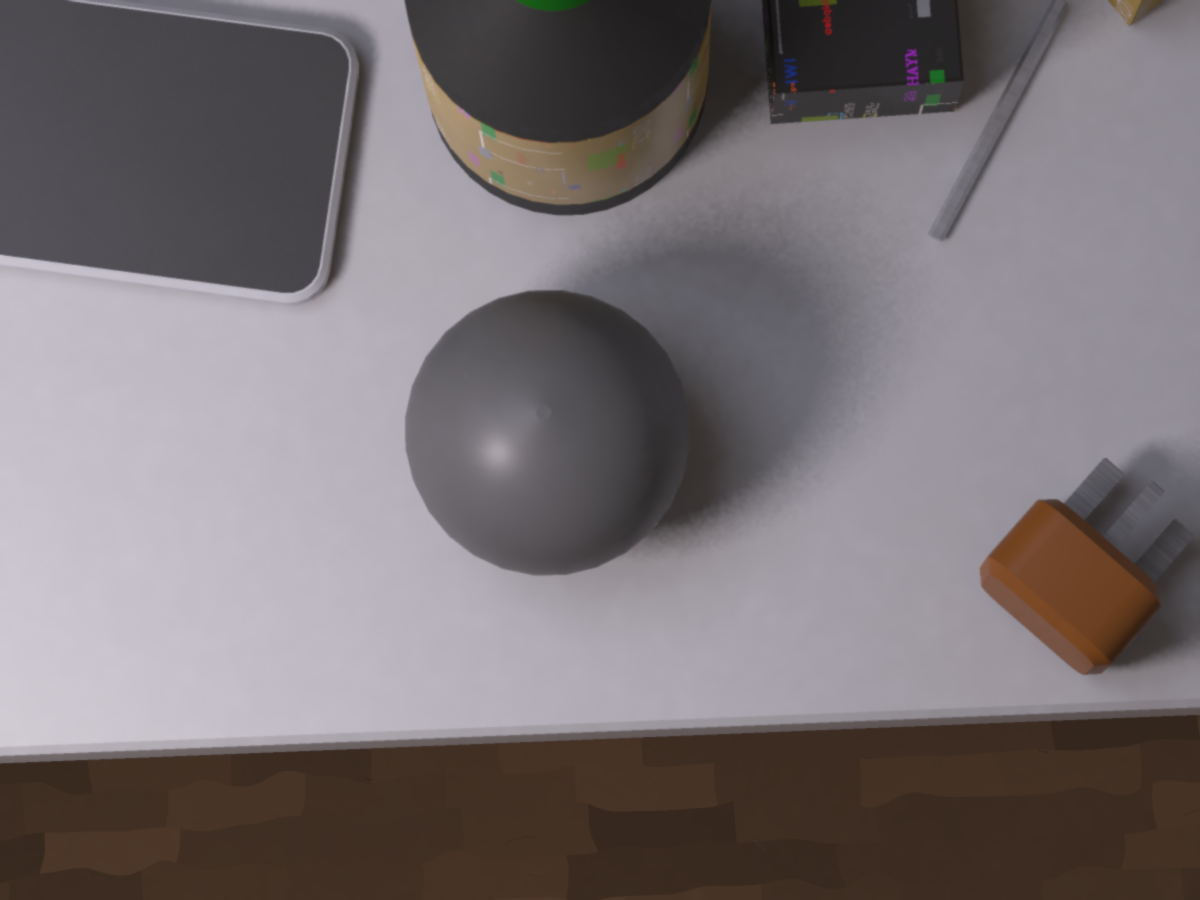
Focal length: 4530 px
The plug at (1081, 573) vs point (468, 891): is the first one nearer the camera? Yes.
I need the actual distance from the plug at (1081, 573) to the ball at (547, 432), not the on-screen one. [millimetres] It comes to 128 mm.
Estimate the distance from the camera to point (623, 372). [millimetres] Approximately 1031 mm.
How far from the camera would you say the ball at (547, 432) is, in millimetres? Close to 1023 mm.
how far between point (623, 372) and point (753, 140)
[millimetres] Somewhere around 94 mm.
depth of point (753, 140)
[millimetres] It's roughly 1099 mm from the lens.
Depth reading at point (576, 705), in millimetres? About 1081 mm from the camera.
Please determine how far apart point (1103, 275) and point (9, 243) are. [millimetres] About 264 mm.
